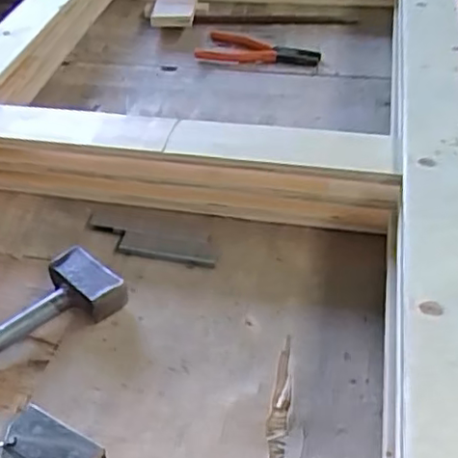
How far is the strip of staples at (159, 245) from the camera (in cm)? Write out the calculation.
Opposite edges: (88, 228), (215, 255)
Actual size ~ 14.5 cm
Size in the image = sqrt((215 - 88)**2 + (255 - 228)**2) = 130 px
Focal length ~ 610 px
Distance = focal length * actual size / size in the image = 610 * 14.5 / 130 = 68.0 cm
